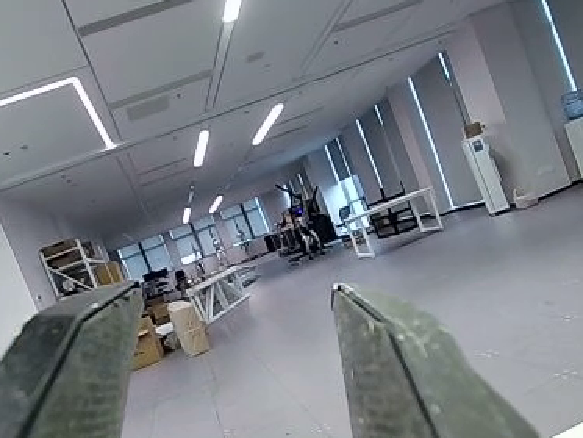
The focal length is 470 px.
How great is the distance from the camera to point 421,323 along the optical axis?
0.252 ft

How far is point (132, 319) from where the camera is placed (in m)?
0.09

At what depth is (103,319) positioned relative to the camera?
0.08 meters

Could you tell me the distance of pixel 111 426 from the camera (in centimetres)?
7.8

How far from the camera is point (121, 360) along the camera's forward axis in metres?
0.09
